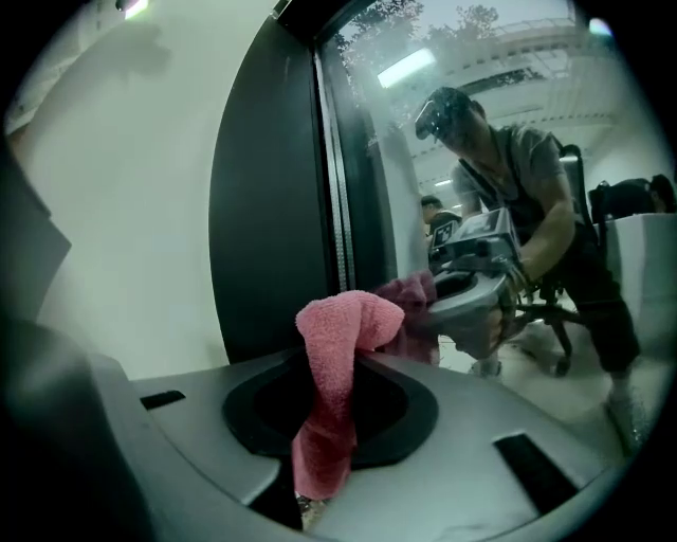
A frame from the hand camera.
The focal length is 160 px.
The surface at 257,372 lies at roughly 6.1 cm from the camera.
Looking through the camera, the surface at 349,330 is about 8.2 cm away.
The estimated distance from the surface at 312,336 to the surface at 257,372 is 3.3 cm.
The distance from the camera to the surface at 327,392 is 7.8 cm.
